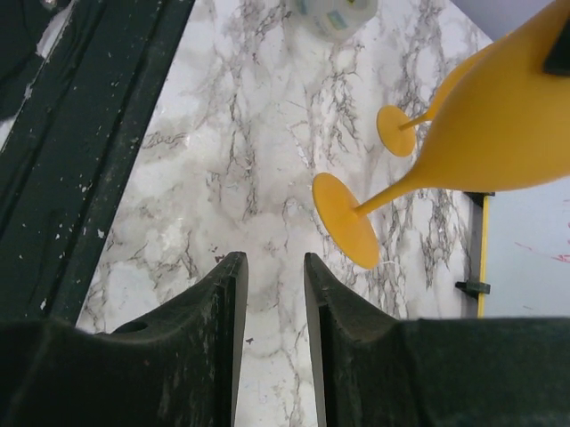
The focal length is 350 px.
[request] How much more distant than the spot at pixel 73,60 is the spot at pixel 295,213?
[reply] 85 mm
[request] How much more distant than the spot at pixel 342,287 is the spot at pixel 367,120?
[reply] 354 mm
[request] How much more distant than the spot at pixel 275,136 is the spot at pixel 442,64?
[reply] 212 mm
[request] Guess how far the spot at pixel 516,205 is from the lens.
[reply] 508 mm
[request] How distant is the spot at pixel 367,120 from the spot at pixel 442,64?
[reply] 243 mm
